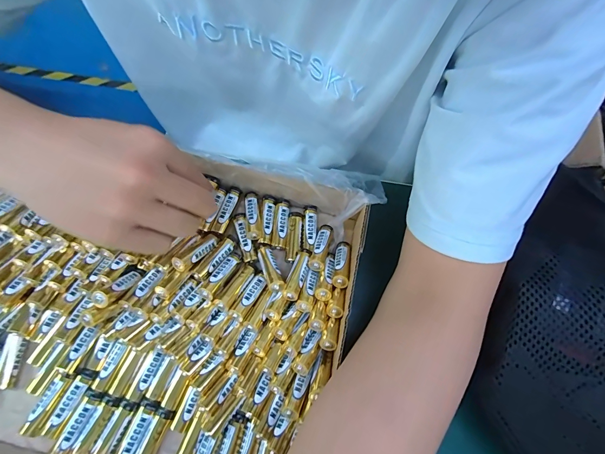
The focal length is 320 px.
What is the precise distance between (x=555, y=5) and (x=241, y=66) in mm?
225

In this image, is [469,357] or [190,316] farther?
[190,316]

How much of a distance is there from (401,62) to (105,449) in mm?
348

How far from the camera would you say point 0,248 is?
0.269m

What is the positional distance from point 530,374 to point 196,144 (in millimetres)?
379

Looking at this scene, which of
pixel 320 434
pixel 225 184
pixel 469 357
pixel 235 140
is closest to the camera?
pixel 320 434

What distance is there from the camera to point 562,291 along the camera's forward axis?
0.219m

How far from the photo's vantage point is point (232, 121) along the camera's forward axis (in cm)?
35.7

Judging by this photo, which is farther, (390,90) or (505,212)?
(390,90)

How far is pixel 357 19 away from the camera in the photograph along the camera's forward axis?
198 millimetres

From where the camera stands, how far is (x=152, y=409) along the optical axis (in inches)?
9.63

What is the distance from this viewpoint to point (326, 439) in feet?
0.574

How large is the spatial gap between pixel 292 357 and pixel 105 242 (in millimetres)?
157

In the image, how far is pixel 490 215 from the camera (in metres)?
0.196

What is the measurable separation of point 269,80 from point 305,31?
7.7 centimetres

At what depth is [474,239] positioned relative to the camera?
200mm

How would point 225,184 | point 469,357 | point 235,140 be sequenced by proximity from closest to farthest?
point 469,357 → point 225,184 → point 235,140

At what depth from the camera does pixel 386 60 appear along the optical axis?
0.698ft

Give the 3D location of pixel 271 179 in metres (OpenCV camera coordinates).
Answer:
(-0.028, -0.044, 0.288)

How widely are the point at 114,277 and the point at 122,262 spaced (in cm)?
1.3

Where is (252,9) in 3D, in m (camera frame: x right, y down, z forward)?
(-0.036, -0.153, 0.223)

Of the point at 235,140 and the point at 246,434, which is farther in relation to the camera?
the point at 235,140

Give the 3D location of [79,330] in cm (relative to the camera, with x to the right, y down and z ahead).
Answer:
(-17.9, 8.3, 25.3)
